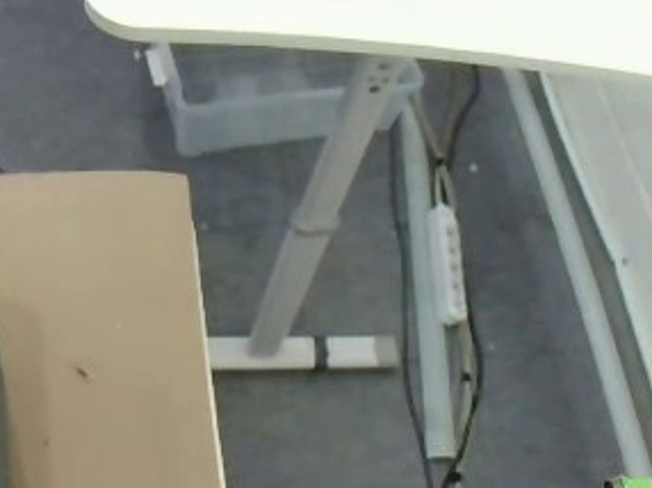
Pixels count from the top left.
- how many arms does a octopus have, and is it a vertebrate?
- An octopus has eight arms and is an invertebrate.
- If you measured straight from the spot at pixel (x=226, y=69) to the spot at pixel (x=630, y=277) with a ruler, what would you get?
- 0.95 m
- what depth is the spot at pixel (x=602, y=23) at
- 0.76 m
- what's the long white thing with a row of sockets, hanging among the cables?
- A power strip
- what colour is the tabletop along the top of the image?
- White, slightly creamy
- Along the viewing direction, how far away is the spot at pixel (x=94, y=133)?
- 1.66 m
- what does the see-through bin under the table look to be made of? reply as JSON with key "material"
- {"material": "plastic"}
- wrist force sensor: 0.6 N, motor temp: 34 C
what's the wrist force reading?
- 0.6 N
